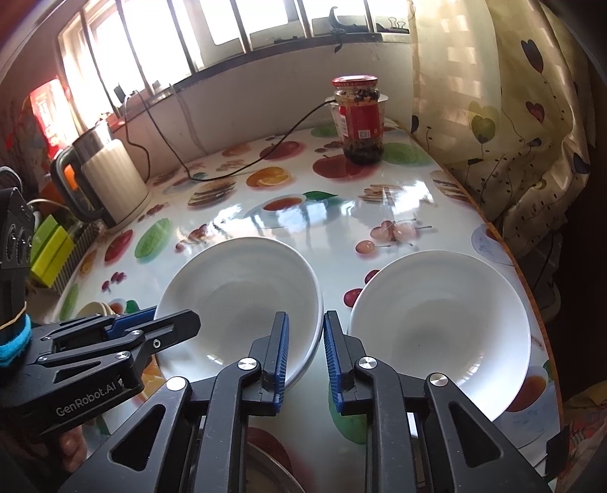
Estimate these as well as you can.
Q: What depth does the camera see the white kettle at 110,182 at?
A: about 33.9 cm
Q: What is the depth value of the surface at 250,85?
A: about 41.5 cm
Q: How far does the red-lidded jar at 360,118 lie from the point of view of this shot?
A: about 27.7 cm
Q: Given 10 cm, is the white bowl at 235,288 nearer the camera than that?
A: no
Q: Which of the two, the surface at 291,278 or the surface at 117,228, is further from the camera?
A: the surface at 117,228
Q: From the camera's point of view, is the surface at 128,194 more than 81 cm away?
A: no
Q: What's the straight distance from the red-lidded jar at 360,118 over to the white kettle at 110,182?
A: about 48.2 cm
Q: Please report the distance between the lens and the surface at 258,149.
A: about 46.5 cm
